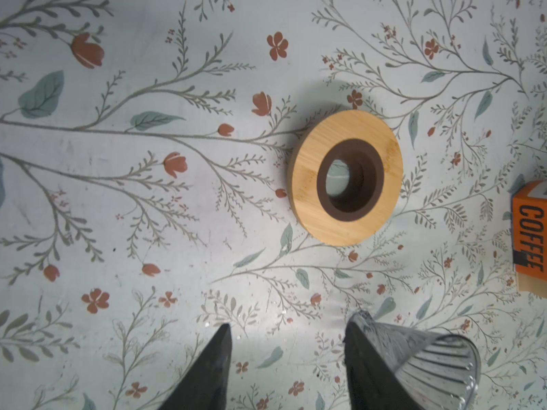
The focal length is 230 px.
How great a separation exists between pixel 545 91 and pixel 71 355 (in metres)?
0.523

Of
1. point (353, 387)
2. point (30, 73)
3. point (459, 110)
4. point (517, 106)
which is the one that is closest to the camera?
point (353, 387)

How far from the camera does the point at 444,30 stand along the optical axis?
7.93 inches

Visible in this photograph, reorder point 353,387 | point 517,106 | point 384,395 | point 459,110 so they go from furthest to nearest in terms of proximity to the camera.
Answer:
point 517,106
point 459,110
point 353,387
point 384,395

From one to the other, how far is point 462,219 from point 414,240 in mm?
70

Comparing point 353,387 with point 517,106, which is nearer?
point 353,387

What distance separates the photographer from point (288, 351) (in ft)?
0.735

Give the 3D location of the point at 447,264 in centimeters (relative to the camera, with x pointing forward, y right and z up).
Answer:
(26.3, 20.8, -6.6)

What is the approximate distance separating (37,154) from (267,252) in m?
0.160

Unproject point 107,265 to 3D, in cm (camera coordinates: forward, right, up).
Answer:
(16.8, -11.5, -3.9)

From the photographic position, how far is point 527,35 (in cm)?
22.8

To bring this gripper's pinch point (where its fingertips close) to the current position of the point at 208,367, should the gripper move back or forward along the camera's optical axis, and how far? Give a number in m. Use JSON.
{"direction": "back", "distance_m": 0.022}

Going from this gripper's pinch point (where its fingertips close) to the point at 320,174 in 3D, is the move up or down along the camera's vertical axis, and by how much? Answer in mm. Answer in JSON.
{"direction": "up", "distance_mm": 72}

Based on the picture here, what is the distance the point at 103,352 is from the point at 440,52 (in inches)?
14.49

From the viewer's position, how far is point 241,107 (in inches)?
6.70

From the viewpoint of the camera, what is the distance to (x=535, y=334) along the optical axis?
0.353 metres

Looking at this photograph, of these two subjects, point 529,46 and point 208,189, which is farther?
point 529,46

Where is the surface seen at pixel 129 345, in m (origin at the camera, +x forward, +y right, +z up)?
(0.183, -0.109, -0.100)

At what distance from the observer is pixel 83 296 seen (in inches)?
6.60

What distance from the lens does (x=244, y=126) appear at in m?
0.173

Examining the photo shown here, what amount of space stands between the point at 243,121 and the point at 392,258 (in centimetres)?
19.7

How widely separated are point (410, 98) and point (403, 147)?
4.1cm

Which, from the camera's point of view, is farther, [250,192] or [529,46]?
[529,46]

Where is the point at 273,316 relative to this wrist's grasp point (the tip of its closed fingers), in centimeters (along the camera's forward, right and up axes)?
(11.8, -0.4, -4.5)

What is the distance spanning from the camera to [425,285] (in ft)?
0.853

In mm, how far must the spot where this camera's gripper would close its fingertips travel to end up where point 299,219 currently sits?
90

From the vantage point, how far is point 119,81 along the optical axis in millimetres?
149
